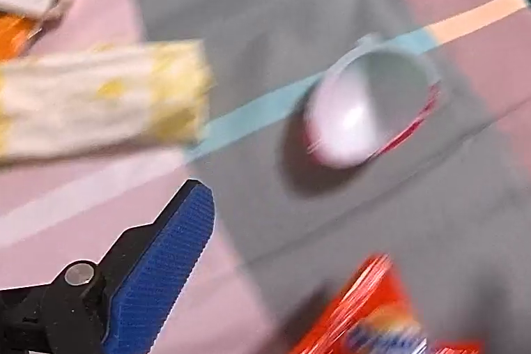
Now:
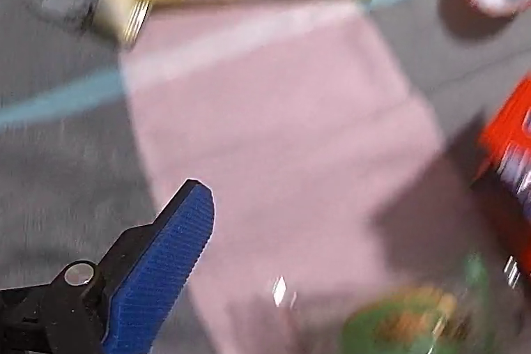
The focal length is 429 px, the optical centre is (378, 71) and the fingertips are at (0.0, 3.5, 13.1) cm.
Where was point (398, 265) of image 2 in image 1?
out of view
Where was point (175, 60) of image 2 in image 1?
[8, 226]
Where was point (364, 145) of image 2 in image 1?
[186, 329]
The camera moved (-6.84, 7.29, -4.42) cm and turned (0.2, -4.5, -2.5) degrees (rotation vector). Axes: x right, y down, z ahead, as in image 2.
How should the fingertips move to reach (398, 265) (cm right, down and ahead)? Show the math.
Same point in image 1: out of view, so can't triangulate
Depth ≈ 17.0 cm
Right of the camera ≈ 0.9 cm
Down from the camera ≈ 8.3 cm
From the fingertips = (right, down, depth) − fingertips = (0.9, 8.3, 17.0) − (0.0, 3.5, 13.1) = (0.9, 4.8, 3.9) cm
Is that point where the fingertips would close? no
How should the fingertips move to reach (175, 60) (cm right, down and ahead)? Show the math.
Same point in image 1: (8, 226)
Lens distortion: too large to triangulate
Depth ≈ 19.5 cm
Right of the camera ≈ -10.0 cm
Down from the camera ≈ -0.5 cm
From the fingertips = (right, down, depth) − fingertips = (-10.0, -0.5, 19.5) − (0.0, 3.5, 13.1) = (-10.0, -4.0, 6.4) cm
Is that point where the fingertips would close? no
